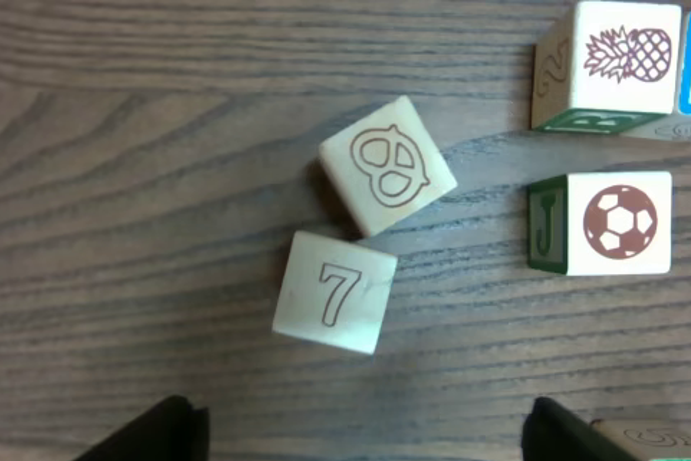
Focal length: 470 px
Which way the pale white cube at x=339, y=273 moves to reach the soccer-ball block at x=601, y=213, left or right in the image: right.
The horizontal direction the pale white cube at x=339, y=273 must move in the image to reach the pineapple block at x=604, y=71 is right.
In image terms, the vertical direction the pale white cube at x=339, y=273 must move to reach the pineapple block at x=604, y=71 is up.
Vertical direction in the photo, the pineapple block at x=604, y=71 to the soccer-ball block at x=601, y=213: down.
